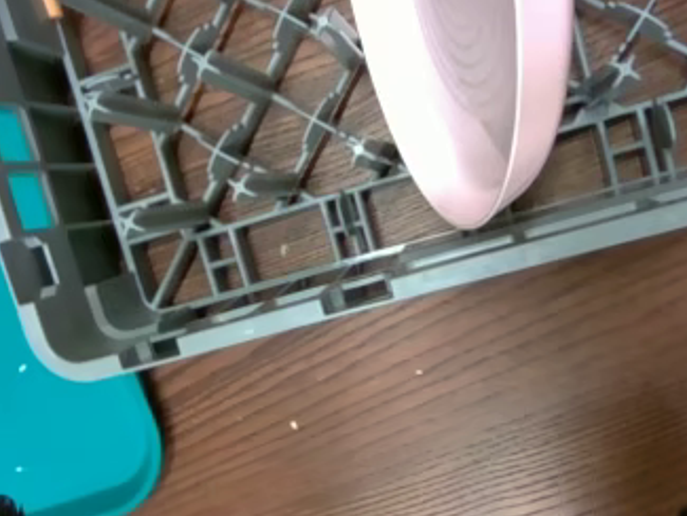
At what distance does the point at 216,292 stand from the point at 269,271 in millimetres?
31

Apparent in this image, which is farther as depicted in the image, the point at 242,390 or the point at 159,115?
the point at 242,390

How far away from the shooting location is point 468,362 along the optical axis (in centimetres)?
37.1

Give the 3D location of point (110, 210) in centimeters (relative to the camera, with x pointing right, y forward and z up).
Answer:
(-12.8, 38.1, 2.6)

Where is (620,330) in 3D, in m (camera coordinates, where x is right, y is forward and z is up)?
(0.145, 0.355, -0.038)

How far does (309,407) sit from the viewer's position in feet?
1.28

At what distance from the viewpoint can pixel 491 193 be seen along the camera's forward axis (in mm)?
255

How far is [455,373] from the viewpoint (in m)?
0.37

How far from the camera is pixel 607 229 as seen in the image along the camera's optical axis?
0.834ft

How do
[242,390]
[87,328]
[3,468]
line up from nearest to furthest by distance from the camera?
1. [87,328]
2. [242,390]
3. [3,468]

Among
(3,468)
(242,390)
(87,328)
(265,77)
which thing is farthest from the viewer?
(3,468)

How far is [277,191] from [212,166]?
1.63 inches

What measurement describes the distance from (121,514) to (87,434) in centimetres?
5.5

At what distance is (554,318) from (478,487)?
104 mm

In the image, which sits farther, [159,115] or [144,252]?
[144,252]

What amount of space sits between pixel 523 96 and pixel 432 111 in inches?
5.00

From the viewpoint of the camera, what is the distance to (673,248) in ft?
1.14

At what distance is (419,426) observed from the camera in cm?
38.0

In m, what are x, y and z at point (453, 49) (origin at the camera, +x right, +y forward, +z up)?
(0.044, 0.275, 0.082)

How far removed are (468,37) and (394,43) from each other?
59mm

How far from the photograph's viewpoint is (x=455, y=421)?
375mm

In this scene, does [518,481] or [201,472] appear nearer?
[518,481]

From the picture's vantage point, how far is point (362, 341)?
0.38 metres
